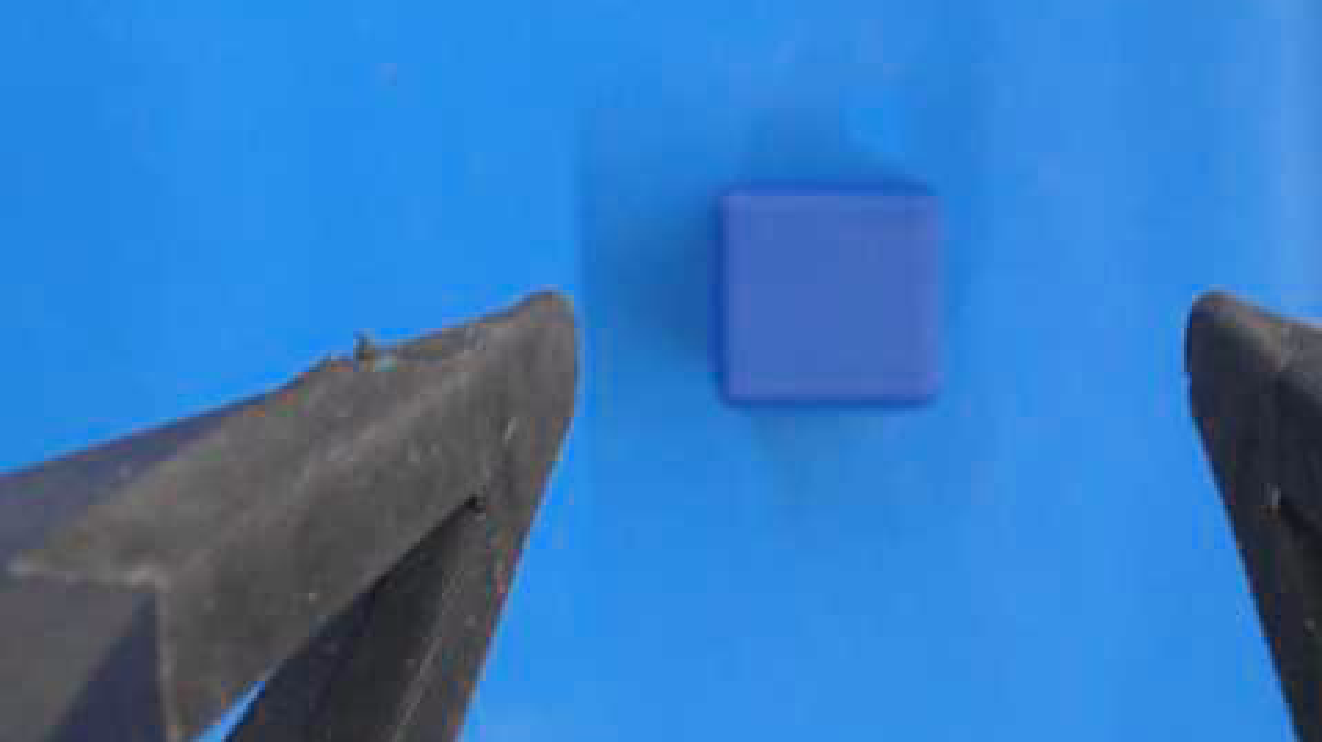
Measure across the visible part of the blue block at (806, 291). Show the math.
Actual span ≈ 4.0 cm
Edge pixels: (713, 291), (942, 291)
Span in pixels = 942 - 713 = 229 px
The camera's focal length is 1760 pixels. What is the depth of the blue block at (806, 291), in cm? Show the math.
Depth = focal length · actual span / span in pixels = 1760 · 4.0 / 229 = 30.7 cm
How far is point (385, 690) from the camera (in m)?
0.133
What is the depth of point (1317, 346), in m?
0.140
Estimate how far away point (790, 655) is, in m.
0.357
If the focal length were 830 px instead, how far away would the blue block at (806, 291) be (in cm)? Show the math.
Depth = focal length · actual span / span in pixels = 830 · 4.0 / 229 = 14.5 cm
